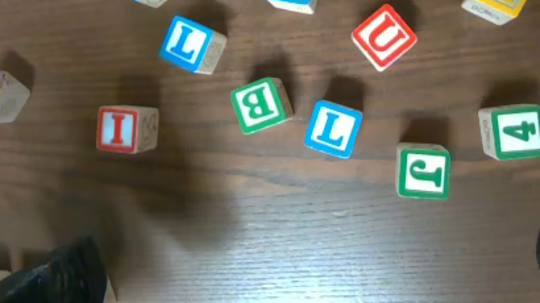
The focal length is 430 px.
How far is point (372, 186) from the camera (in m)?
0.299
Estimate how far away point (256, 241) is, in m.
0.311
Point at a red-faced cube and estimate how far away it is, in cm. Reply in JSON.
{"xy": [382, 37], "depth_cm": 26.5}
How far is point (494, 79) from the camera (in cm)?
28.6
